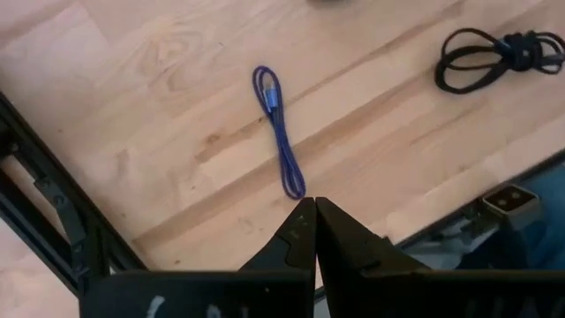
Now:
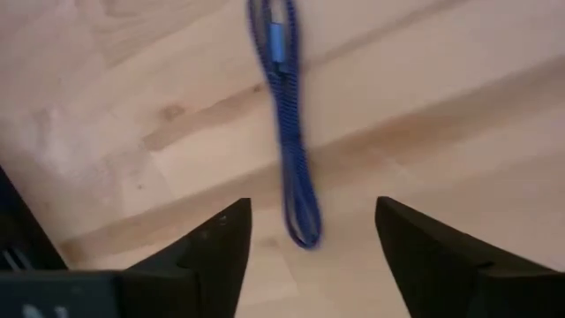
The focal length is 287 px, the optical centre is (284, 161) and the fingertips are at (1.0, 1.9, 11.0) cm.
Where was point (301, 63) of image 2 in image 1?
[283, 105]
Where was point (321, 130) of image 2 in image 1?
[296, 136]
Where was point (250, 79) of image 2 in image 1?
[256, 115]
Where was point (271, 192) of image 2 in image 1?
[274, 173]
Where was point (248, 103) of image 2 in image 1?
[255, 128]
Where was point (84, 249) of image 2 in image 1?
[150, 240]
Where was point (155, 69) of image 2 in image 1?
[201, 116]
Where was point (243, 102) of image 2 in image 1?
[252, 127]
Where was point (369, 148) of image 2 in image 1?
[320, 141]
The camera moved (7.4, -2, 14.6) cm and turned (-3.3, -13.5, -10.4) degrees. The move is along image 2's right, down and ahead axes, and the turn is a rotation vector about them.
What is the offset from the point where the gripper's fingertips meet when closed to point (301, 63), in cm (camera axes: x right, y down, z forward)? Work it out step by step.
In image 1: (283, 105)
Lens distortion: small
Without the rotation = (283, 105) rotated by (3.3, 13.5, 10.4) degrees = (364, 93)
Parallax in x = 364 - 301 = 63 px
Pixels from centre = 364 - 284 = 80 px
Depth = (focal length * move right - pixels from centre * move ahead) / parallax = (287 * 7.4 - 80 * 14.6) / 63 = (2123.8 - 1168) / 63 = 955.8 / 63 = 15.2 cm
Right of the camera = (x - centre x) * depth / focal length = (301 - 284) * 15.2 / 287 = 0.9 cm
Down from the camera = (y - centre y) * depth / focal length = (63 - 161) * 15.2 / 287 = -5.2 cm
From the fingertips = (right, down, depth) - fingertips = (0.9, -5.2, 15.2) - (1.0, 1.9, 11.0) = (-0.1, -7.1, 4.2) cm
Would the fingertips close on that exact spot? no
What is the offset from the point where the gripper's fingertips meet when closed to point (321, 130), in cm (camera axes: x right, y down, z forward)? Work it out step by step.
In image 1: (296, 136)
Lens distortion: small
Without the rotation = (296, 136) rotated by (3.3, 13.5, 10.4) degrees = (372, 127)
Parallax in x = 372 - 321 = 51 px
Pixels from centre = 372 - 284 = 88 px
Depth = (focal length * move right - pixels from centre * move ahead) / parallax = (287 * 7.4 - 88 * 14.6) / 51 = (2123.8 - 1284.8) / 51 = 839 / 51 = 16.5 cm
Right of the camera = (x - centre x) * depth / focal length = (321 - 284) * 16.5 / 287 = 2.1 cm
Down from the camera = (y - centre y) * depth / focal length = (130 - 161) * 16.5 / 287 = -1.8 cm
From the fingertips = (right, down, depth) - fingertips = (2.1, -1.8, 16.5) - (1.0, 1.9, 11.0) = (1.1, -3.7, 5.5) cm
Would the fingertips close on that exact spot? no
